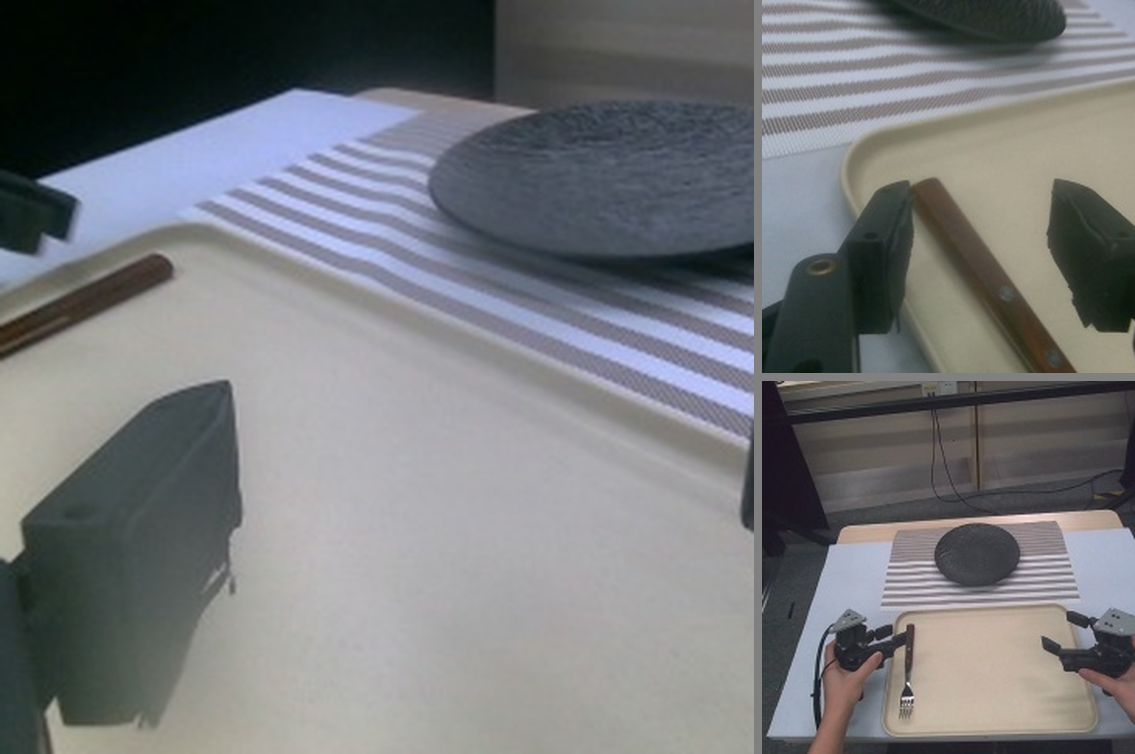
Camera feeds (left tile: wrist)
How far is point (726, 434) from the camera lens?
0.650 feet

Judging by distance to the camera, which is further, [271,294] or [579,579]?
[271,294]

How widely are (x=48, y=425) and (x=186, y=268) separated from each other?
12.1 cm

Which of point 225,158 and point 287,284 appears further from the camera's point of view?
point 225,158

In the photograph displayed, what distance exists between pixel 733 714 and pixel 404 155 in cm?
39.5

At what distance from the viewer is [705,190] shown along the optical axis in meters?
0.336

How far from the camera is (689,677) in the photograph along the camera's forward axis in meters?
0.151

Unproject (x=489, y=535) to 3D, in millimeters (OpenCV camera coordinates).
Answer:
(32, 45, 193)

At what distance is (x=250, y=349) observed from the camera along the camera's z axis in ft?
0.950

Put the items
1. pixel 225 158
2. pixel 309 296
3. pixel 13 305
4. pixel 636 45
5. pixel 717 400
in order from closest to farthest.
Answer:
pixel 717 400 → pixel 309 296 → pixel 13 305 → pixel 225 158 → pixel 636 45

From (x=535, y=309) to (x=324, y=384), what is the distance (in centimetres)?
9.6

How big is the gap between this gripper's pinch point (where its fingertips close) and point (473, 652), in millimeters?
81

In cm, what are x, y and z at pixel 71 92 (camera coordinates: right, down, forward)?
(-34.4, -32.1, 79.3)

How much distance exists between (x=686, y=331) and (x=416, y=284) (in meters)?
0.122

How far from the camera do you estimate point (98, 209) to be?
46.1 cm

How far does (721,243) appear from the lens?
0.269 m

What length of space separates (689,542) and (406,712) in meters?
0.088

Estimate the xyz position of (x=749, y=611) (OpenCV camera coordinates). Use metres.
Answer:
(0.092, 0.058, 0.161)

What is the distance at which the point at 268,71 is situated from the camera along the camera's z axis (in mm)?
976

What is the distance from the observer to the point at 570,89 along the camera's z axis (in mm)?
1528

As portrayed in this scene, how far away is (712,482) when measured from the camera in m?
0.194

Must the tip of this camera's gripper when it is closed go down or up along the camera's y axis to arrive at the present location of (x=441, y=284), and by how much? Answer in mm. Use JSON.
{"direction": "up", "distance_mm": 52}

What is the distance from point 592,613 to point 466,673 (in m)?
0.035

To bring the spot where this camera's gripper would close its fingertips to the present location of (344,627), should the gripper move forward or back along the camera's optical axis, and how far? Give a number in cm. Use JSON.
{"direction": "forward", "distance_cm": 6.7}

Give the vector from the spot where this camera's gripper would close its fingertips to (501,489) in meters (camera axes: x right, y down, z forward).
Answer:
(0.021, 0.026, 0.096)

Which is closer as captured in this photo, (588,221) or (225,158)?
(588,221)

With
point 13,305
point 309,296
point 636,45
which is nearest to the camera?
point 309,296
